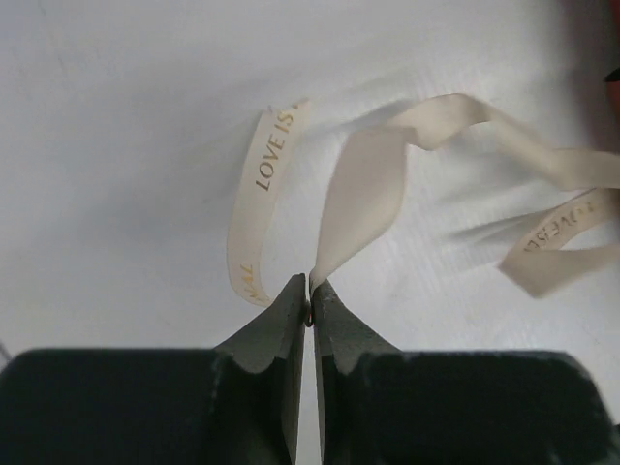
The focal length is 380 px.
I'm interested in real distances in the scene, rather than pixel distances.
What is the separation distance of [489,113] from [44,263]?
0.984 ft

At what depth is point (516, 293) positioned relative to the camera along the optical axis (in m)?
0.261

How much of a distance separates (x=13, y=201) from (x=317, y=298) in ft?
0.764

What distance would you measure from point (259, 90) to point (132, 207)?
10.9 centimetres

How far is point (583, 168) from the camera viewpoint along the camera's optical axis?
0.233m

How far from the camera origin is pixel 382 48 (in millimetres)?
217

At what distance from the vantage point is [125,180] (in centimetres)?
23.7

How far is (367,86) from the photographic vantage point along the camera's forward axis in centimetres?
22.2

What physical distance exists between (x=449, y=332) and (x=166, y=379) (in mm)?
266

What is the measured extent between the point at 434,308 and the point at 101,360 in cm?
25.5

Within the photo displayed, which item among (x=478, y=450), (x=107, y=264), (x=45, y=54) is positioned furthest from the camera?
(x=107, y=264)

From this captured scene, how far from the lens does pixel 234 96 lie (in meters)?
0.224

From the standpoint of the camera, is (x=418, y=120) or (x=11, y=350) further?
(x=11, y=350)

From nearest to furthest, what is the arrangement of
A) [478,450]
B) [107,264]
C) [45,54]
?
[478,450]
[45,54]
[107,264]

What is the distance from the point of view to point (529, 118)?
0.228m

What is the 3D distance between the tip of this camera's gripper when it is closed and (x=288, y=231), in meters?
0.101

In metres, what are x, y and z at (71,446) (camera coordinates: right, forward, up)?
(-0.019, 0.030, -0.016)

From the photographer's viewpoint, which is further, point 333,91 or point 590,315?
point 590,315

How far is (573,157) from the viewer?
23.2 cm

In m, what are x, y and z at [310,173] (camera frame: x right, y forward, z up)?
(-0.001, 0.237, 0.040)

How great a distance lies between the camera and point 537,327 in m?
0.269

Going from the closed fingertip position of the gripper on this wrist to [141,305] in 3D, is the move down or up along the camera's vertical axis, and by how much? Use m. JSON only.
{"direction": "down", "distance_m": 0.029}

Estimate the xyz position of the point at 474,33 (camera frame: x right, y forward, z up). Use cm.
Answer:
(9.2, 21.5, 11.7)

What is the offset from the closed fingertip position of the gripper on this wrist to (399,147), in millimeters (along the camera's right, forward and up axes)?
(53, 76, 71)

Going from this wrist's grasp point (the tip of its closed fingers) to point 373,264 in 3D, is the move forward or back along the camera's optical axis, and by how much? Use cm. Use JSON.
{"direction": "forward", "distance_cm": 10.4}

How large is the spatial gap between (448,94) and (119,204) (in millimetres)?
213

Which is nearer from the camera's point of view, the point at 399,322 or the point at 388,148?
the point at 388,148
